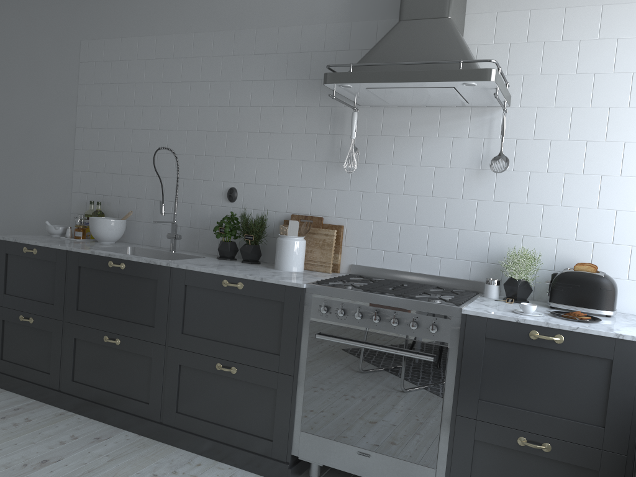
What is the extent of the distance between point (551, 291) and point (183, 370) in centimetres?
200

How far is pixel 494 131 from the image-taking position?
9.66ft

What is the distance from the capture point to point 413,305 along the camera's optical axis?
2.53 metres

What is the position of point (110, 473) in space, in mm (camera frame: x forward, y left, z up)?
(2768, 1044, -1182)

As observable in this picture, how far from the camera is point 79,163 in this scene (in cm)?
427

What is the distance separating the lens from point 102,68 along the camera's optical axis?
4.15m

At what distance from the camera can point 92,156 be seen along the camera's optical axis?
4.21 m

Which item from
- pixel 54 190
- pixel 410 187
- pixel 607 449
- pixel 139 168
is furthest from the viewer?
pixel 54 190

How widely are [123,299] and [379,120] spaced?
6.06 ft

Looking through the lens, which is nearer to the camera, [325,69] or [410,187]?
[410,187]

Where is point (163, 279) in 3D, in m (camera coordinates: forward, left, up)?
(3.15, 0.89, -0.23)

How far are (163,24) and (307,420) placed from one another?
287 cm

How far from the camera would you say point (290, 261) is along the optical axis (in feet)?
10.5

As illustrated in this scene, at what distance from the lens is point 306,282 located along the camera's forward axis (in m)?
2.83

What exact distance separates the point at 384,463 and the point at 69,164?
328cm

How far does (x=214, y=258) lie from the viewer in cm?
357

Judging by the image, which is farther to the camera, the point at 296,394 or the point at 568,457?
the point at 296,394

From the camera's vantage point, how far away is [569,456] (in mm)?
2252

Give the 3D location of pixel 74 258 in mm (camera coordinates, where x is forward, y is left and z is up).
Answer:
(3447, 1522, -122)

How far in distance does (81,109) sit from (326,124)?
6.89 ft

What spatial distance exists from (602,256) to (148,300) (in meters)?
2.46

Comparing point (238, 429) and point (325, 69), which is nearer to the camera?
point (238, 429)

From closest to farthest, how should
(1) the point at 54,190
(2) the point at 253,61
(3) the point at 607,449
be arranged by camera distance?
(3) the point at 607,449 → (2) the point at 253,61 → (1) the point at 54,190
